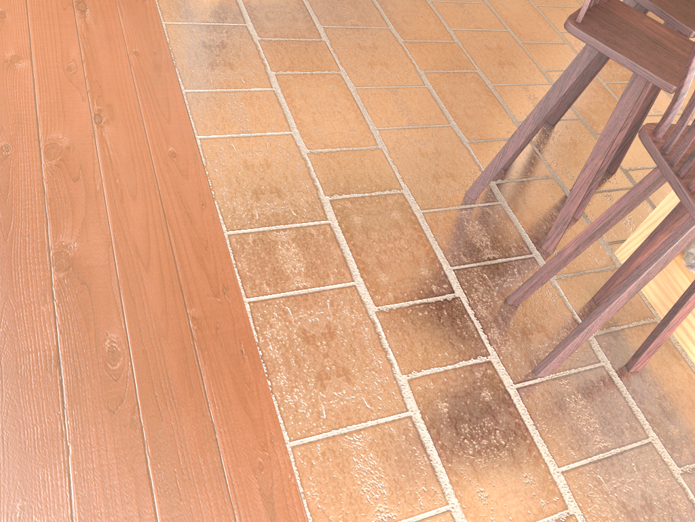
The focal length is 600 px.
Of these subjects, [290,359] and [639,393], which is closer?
[290,359]

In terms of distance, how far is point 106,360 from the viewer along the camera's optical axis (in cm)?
180

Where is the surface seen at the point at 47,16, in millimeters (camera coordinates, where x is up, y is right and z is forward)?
(1105, -1357, 2726)

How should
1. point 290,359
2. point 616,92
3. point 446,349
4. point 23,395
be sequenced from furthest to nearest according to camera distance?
point 616,92, point 446,349, point 290,359, point 23,395

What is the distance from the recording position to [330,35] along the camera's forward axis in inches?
125

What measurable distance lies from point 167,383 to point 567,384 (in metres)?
1.37

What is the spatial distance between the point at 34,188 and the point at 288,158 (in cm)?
96

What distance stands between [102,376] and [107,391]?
0.05 meters

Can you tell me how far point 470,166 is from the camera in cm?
278

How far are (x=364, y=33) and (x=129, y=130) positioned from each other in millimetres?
1485

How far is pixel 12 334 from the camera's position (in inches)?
70.0

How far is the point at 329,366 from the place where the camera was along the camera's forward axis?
77.3 inches

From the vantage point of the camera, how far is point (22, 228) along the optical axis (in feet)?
6.59

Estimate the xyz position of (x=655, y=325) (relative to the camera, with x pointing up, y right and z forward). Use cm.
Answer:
(-26, 124, 243)

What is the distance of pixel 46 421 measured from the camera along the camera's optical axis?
1650 millimetres

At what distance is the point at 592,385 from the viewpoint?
7.11 feet

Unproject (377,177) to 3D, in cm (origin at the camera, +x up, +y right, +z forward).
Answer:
(36, 13, 258)

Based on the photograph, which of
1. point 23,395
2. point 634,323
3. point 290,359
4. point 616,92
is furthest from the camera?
point 616,92

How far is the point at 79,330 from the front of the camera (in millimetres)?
1835

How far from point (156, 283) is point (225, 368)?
0.38m

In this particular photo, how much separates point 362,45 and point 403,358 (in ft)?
6.14

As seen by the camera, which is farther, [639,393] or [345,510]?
[639,393]

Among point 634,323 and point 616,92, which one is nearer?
point 634,323
